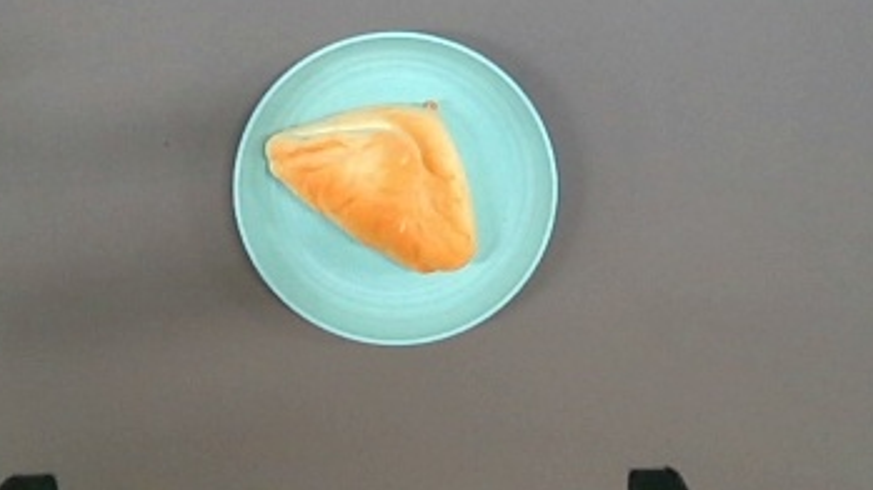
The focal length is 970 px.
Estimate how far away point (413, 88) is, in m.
0.599
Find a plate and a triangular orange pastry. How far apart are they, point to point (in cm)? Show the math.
Plate: at (333, 281), depth ≈ 61.7 cm
Triangular orange pastry: at (371, 168), depth ≈ 57.0 cm
Difference across the image ≈ 7.8 cm
Depth difference = 61.7 - 57.0 = 4.7 cm
Distance = √(difference across the image² + depth difference²) = √(7.8² + 4.7²) = 9.1 cm
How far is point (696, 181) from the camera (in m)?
0.618
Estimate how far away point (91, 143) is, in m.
0.611
